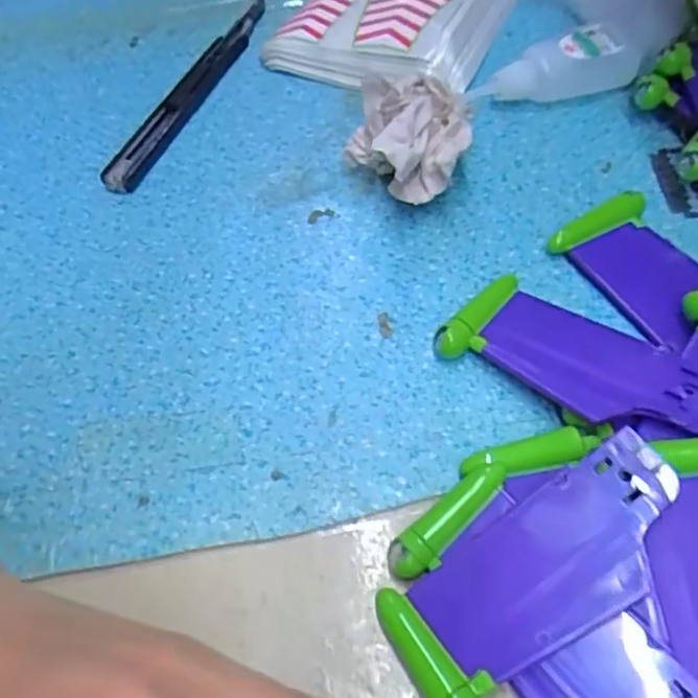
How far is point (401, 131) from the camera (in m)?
0.261
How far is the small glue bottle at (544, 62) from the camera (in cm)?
32.4
